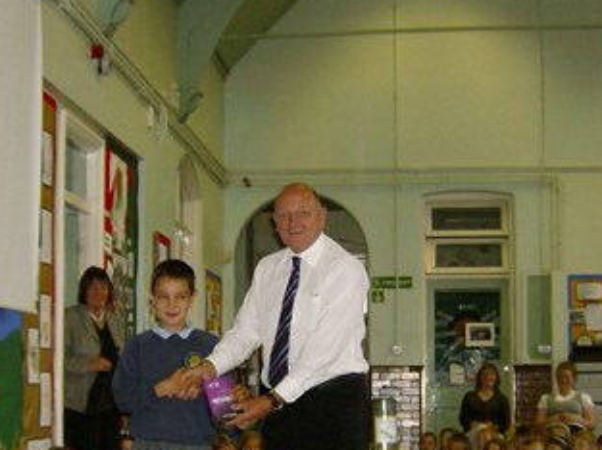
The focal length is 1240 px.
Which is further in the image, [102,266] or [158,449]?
[102,266]

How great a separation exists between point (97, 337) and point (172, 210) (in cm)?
392

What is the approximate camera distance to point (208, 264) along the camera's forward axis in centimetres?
1311

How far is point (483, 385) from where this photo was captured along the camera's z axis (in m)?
11.7

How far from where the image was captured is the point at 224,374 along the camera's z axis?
4.51 m

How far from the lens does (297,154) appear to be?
14.3m

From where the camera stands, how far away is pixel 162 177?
10.6 metres

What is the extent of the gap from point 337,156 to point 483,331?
262 cm

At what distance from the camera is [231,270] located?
14223 millimetres

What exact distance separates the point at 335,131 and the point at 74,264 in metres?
6.47

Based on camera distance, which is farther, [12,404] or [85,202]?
[85,202]

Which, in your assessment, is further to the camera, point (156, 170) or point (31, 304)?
point (156, 170)

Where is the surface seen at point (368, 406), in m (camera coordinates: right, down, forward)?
(0.24, 0.65, 4.38)

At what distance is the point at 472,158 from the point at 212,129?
116 inches

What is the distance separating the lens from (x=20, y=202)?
5976 millimetres

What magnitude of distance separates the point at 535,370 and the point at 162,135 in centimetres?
550

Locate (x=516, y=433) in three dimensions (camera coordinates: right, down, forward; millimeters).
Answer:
(1879, 1819, 10747)

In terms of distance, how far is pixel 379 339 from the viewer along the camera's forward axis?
14.0 meters

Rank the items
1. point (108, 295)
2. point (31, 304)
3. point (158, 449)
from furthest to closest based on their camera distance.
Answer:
point (108, 295), point (31, 304), point (158, 449)

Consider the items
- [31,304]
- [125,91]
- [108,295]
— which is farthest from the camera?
[125,91]

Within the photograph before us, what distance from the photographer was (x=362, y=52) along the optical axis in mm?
14326

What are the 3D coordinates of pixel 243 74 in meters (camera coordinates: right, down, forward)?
(-0.67, -1.73, 14.43)

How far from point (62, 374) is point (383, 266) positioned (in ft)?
24.1
